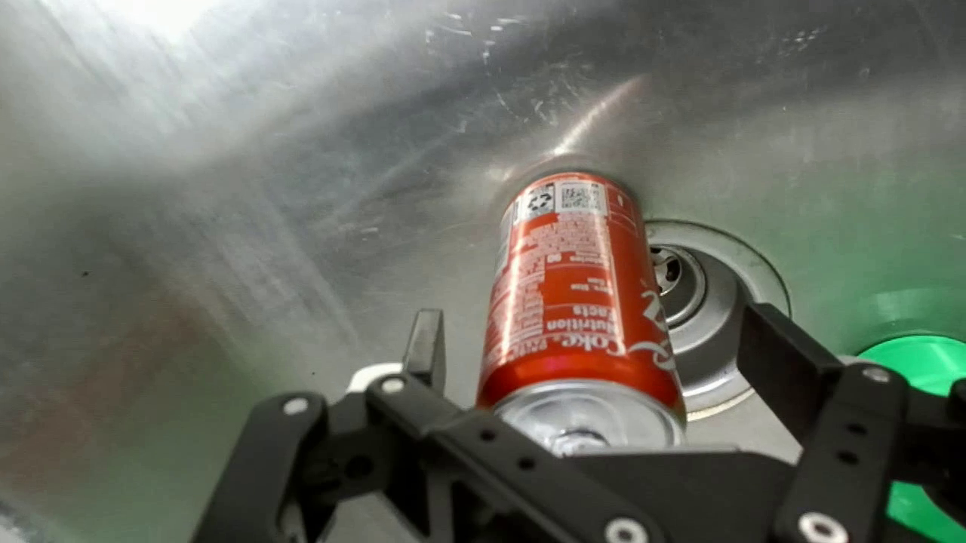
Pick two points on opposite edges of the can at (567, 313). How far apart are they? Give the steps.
Physical size ~ 4.9 cm
Opposite edges: (488, 319), (660, 306)
Size in pixels = sqrt((660 - 488)**2 + (319 - 306)**2) = 172 px
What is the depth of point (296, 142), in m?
0.210
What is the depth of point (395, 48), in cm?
18.8
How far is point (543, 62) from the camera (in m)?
0.185
